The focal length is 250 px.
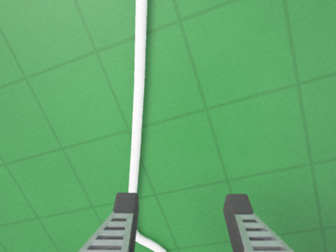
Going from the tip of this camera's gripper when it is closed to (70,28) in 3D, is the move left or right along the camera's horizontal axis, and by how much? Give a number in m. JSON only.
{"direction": "left", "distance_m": 0.064}

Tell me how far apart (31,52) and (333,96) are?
0.593ft

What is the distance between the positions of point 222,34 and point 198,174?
0.091 metres

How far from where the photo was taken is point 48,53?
153 millimetres

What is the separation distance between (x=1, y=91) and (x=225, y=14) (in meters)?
0.152

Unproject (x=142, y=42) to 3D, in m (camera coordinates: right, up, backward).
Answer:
(-0.014, 0.047, -0.137)

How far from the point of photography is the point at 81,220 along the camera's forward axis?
0.201 metres

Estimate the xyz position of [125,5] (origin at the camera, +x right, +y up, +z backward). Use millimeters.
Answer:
(-24, 67, -137)

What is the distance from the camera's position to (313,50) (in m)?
0.132

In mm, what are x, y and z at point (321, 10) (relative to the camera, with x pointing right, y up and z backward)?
(77, 58, -125)

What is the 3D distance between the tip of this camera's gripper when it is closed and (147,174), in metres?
0.065

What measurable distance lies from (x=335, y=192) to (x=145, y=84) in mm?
140

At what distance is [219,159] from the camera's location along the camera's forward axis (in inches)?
6.43

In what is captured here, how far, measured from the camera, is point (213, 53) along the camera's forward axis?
5.49 inches

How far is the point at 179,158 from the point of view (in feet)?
0.549

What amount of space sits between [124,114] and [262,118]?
8.6 cm

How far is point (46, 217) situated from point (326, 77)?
0.224m

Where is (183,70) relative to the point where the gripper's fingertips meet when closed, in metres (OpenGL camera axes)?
(0.002, 0.068, -0.031)

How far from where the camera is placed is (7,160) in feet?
0.619

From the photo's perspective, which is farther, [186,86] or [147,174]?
[147,174]

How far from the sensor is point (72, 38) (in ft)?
0.484

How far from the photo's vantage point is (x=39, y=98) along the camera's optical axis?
0.165 metres

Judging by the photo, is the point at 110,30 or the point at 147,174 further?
the point at 147,174
